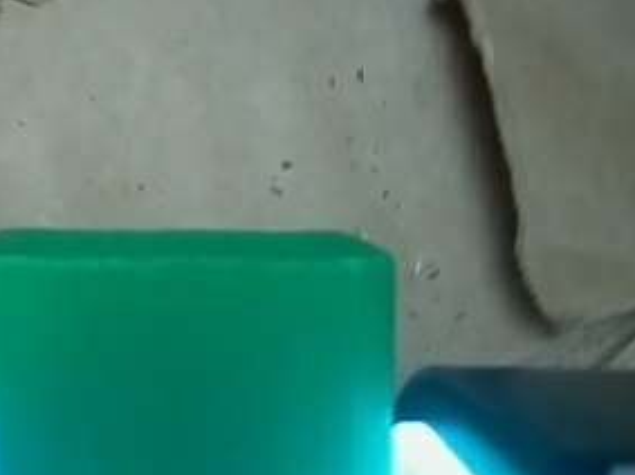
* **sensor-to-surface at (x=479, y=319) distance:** 15 centimeters
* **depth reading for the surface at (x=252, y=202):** 14 centimeters
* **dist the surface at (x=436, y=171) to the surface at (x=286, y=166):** 3 centimeters
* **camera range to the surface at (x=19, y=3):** 12 centimeters
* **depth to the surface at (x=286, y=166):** 14 centimeters
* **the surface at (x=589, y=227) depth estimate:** 15 centimeters
